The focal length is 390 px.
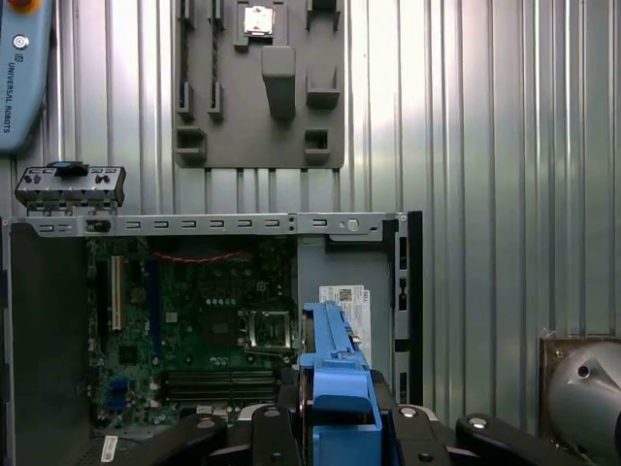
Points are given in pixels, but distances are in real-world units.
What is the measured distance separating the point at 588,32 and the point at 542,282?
0.330 m

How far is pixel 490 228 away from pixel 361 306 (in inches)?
10.26

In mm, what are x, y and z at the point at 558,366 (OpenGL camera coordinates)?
(315, -163, -482)

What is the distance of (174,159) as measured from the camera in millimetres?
475

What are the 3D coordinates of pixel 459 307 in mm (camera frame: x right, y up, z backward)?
(191, -88, -489)

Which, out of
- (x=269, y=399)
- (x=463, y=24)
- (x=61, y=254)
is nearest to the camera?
(x=61, y=254)

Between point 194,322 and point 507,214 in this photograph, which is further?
point 507,214

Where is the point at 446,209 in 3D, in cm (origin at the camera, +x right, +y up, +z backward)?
(17.3, 3.7, -48.7)

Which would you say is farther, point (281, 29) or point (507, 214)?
point (507, 214)

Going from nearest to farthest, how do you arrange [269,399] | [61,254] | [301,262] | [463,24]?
[301,262]
[61,254]
[269,399]
[463,24]

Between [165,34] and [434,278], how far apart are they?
45.5 cm

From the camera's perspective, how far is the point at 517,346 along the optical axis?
1.616ft

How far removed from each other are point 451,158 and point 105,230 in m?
0.401

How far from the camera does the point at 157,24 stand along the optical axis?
0.473 m

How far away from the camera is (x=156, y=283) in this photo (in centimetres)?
45.5

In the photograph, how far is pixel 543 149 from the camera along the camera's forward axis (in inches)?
19.36

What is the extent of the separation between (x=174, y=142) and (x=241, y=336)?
0.783ft

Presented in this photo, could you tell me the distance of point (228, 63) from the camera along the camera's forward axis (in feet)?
1.529

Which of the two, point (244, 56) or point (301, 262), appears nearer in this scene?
point (301, 262)

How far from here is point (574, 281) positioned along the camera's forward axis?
495 millimetres

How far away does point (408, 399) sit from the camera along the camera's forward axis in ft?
1.034

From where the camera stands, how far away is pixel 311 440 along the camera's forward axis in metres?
0.110

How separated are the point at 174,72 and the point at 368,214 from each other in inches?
13.02
